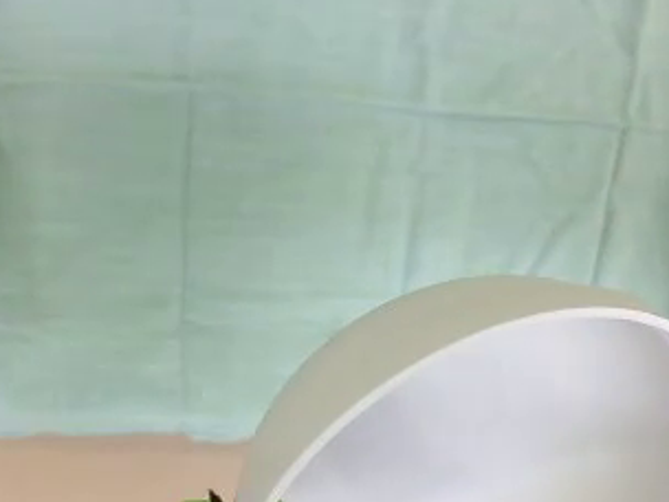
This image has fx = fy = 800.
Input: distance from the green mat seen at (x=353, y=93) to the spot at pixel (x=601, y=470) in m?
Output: approx. 0.228 m
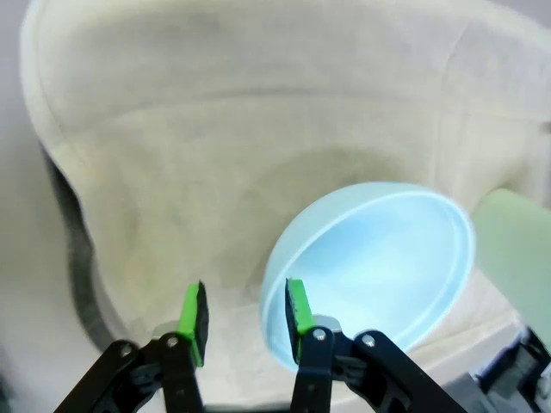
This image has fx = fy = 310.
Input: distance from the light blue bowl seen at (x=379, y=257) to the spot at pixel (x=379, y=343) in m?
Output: approx. 0.080 m
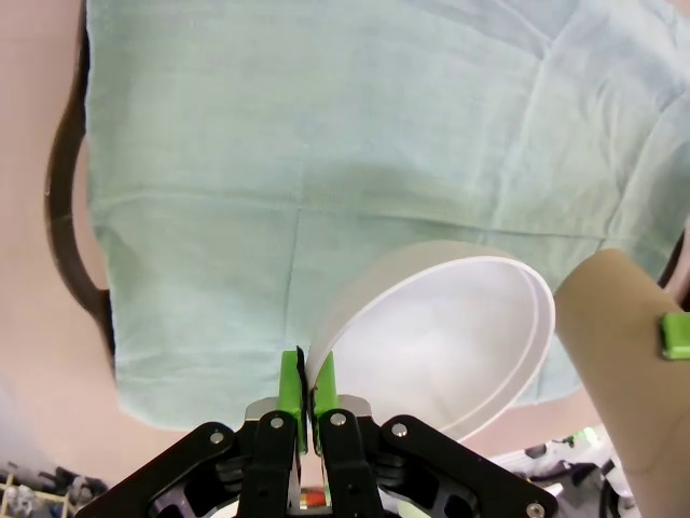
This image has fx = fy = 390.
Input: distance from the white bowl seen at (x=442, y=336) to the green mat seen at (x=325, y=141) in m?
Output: approx. 0.108 m
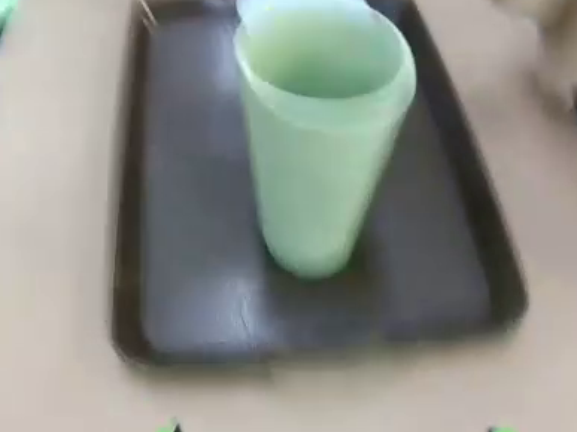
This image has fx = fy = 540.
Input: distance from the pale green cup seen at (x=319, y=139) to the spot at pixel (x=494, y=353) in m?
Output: approx. 0.203 m
